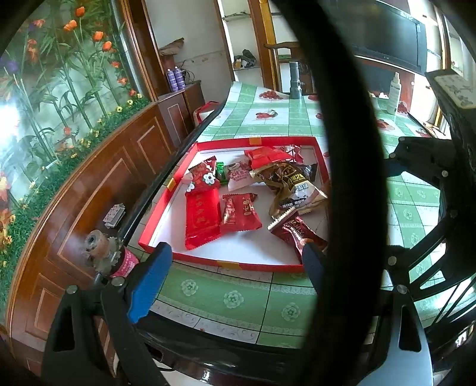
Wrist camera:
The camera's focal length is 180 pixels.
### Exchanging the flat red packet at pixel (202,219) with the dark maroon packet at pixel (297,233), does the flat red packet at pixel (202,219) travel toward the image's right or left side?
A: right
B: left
A: right

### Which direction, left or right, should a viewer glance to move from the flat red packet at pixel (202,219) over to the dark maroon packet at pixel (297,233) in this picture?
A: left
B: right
B: right

